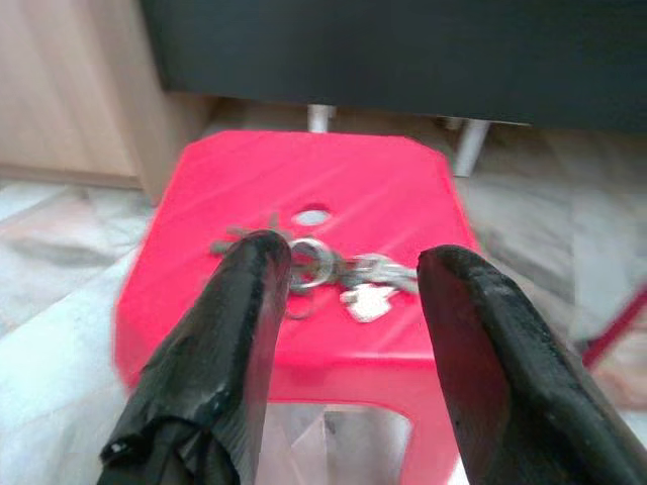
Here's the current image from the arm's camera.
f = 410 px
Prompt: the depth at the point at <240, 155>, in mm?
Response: 384 mm

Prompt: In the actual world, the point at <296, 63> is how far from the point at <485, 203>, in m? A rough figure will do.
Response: 0.58 m

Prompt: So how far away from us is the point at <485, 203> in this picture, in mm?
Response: 1034 mm

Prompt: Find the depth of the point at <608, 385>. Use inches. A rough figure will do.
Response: 16 in

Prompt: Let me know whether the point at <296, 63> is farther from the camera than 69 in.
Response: no

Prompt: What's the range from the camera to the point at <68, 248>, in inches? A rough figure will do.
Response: 35 in

